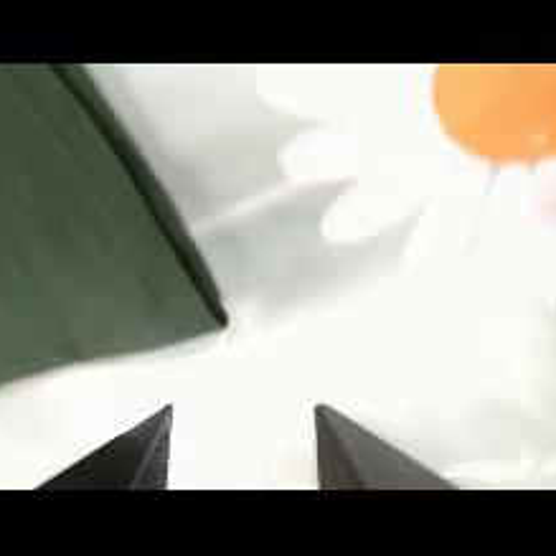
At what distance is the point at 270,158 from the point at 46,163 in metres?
0.080

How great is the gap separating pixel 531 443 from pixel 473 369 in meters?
0.036

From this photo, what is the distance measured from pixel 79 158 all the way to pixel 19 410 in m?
0.155

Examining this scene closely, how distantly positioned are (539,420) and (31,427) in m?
0.233

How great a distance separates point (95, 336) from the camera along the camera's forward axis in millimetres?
236

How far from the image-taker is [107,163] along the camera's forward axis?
0.619ft

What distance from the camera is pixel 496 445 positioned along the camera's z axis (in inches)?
8.08

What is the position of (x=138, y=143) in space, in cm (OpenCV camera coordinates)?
(-4.4, -4.2, 18.1)

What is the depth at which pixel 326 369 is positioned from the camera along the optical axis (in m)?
0.209

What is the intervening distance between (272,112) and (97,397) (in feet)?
0.522

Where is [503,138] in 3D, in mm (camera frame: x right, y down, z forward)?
(56, -35, 152)

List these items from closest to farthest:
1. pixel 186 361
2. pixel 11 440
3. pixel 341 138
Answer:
pixel 341 138 < pixel 186 361 < pixel 11 440

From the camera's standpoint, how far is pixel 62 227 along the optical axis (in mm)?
209

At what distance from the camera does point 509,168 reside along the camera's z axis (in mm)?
155

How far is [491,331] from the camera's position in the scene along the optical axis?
0.182 metres

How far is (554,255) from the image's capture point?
16.4 cm

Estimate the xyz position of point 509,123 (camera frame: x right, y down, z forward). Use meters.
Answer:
(0.056, -0.038, 0.149)

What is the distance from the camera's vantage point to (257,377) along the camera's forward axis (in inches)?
8.71

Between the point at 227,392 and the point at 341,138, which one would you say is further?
the point at 227,392

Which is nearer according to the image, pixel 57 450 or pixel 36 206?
pixel 36 206

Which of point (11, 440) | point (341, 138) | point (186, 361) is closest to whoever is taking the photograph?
point (341, 138)

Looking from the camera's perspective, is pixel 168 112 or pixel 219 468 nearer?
pixel 168 112

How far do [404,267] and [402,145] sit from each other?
0.124 feet
